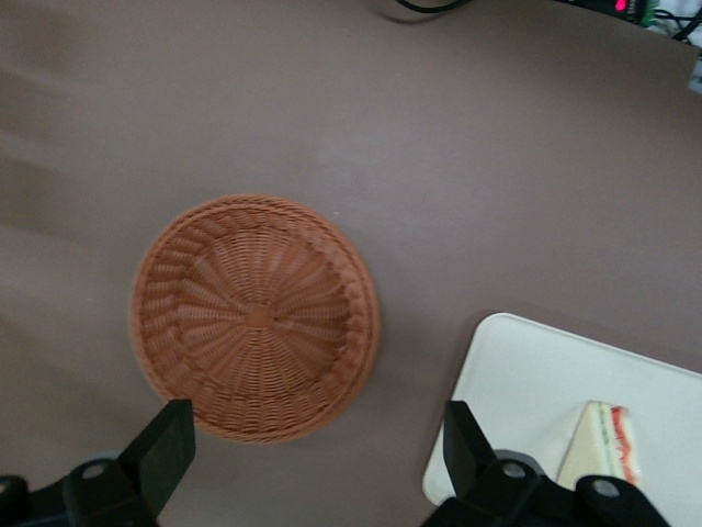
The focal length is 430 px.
| the point at (353,224) camera range | 0.528 metres |
| range to the point at (183,199) | 0.537 metres |
| the point at (183,199) distance from the point at (610,332) | 0.558 metres |
| camera-to-point at (321,178) distance | 0.525 metres |
| the point at (56,75) z-depth | 0.532 metres |
| the point at (269,383) depth from viewpoint | 0.537 metres |
| the point at (38,452) distance from viewpoint | 0.578 metres |
| camera-to-point at (610,332) distance | 0.524 metres |
